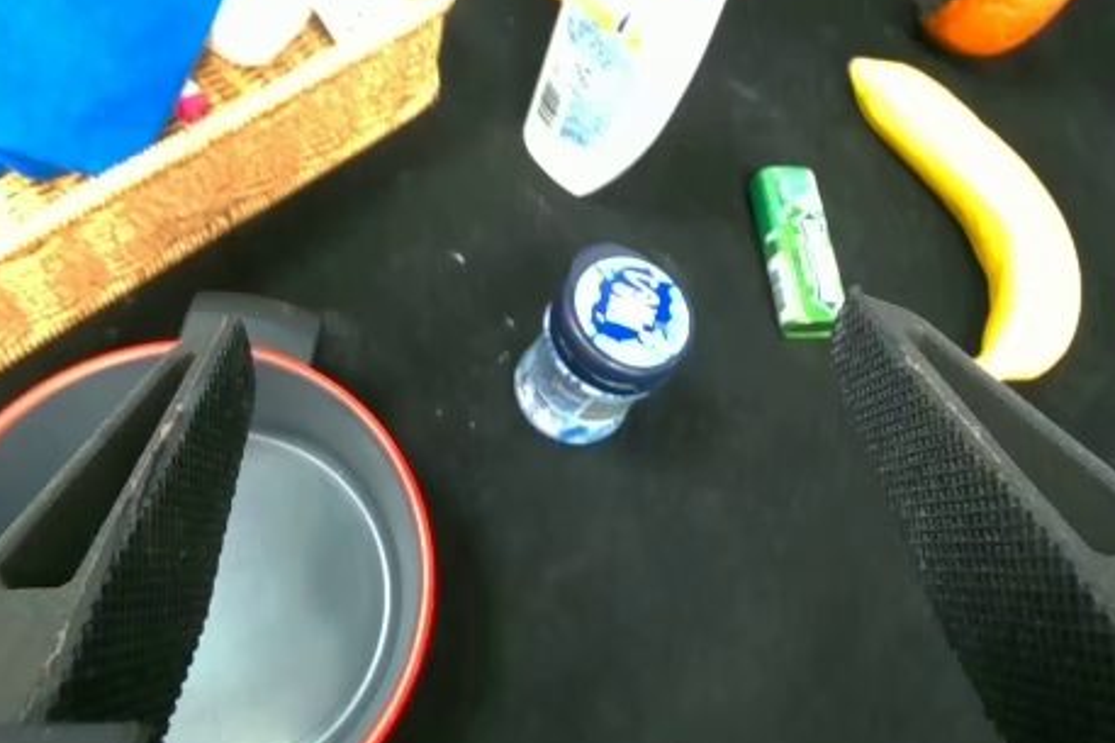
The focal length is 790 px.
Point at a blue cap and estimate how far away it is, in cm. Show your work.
Pixel: (622, 320)
Opposite edges: (560, 292), (682, 353)
Size in the image = √((682 - 560)² + (353 - 292)²) = 136 px
True size ≈ 4.5 cm
Distance from the camera = focal length · true size / size in the image = 790 · 4.5 / 136 = 26.1 cm
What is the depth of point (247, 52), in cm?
34.7
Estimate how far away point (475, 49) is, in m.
0.394
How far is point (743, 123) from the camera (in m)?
0.407
